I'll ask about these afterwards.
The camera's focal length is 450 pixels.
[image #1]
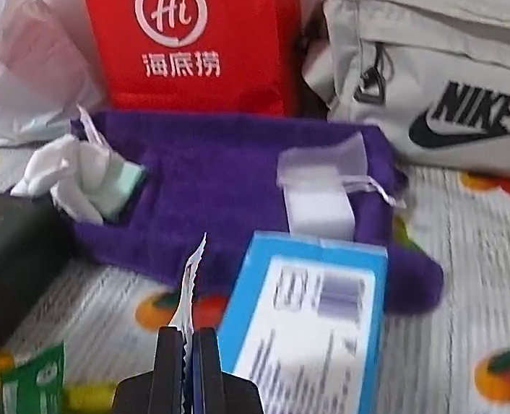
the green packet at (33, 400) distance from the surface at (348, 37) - 43 cm
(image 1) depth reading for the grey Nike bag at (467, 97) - 39 cm
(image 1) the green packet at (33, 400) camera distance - 23 cm
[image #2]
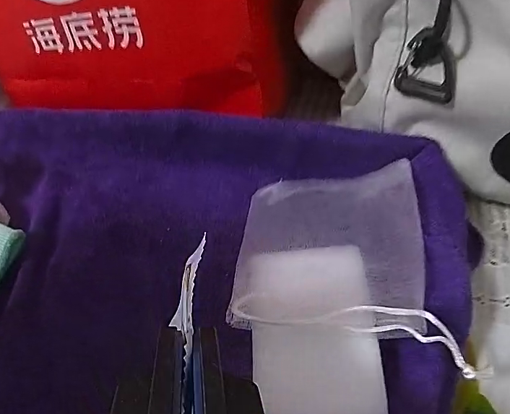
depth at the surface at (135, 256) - 24 cm
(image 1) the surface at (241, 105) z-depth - 49 cm
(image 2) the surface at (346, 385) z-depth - 15 cm
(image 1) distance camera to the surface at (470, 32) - 38 cm
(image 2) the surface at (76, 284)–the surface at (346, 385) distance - 15 cm
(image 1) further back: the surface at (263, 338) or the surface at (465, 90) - The surface at (465, 90)
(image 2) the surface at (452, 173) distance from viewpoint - 21 cm
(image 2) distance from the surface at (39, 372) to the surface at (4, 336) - 3 cm
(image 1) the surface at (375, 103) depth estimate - 43 cm
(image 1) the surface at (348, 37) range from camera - 43 cm
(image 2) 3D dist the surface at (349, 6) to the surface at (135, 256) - 19 cm
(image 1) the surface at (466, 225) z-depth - 38 cm
